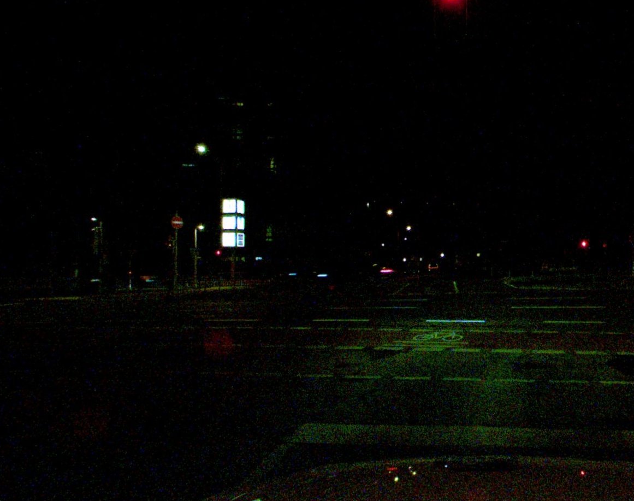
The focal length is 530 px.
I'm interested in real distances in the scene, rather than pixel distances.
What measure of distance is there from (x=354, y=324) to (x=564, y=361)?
6.31 metres

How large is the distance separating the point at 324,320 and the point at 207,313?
536 centimetres

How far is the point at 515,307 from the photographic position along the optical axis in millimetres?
15671

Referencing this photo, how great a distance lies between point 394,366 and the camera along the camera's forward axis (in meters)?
7.75

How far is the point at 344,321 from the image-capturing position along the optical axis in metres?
13.8

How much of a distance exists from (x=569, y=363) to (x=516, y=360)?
0.80m

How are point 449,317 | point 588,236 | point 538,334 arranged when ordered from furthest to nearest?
point 588,236
point 449,317
point 538,334

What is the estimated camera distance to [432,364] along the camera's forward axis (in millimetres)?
7677

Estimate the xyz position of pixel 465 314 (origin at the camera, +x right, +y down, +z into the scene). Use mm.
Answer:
(4113, 1792, 14441)

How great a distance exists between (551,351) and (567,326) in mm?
3478

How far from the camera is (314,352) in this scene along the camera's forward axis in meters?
9.30

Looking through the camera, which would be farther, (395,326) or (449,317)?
(449,317)

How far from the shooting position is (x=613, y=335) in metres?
9.62

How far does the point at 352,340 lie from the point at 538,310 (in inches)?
277

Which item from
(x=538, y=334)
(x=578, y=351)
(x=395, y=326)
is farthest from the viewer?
(x=395, y=326)

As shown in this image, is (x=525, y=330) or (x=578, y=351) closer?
(x=578, y=351)

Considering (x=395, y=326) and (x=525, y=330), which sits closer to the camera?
(x=525, y=330)

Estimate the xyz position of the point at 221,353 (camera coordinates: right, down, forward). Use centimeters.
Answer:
(-146, 168, 948)

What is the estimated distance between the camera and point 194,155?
6646 cm

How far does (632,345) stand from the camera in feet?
27.9

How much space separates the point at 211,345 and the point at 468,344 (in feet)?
15.5

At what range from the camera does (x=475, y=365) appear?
24.5 ft

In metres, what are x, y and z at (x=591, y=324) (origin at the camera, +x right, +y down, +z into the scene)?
(6.39, 1.75, 11.38)
